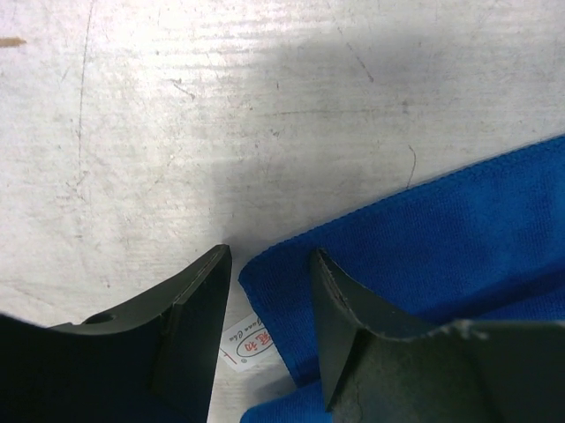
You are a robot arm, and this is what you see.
Which is farther out, the point at 70,318 or the point at 397,63? the point at 70,318
how far apart the point at 304,155 and the point at 433,136
Measure in mm. 51 mm
What's the distance to the point at 433,136 from the camera position in mm? 134 mm
I want to know how far the point at 70,318 is from the point at 388,93. Measure in mm. 177 mm
For this image, determine the depth of the point at 388,93. Measure in mm. 129 mm
Length of the straight line joining the point at 301,17 and the point at 397,63 in mm? 38 mm
Where along the depth axis is the point at 304,155, counting from the camera in mm? 138 mm
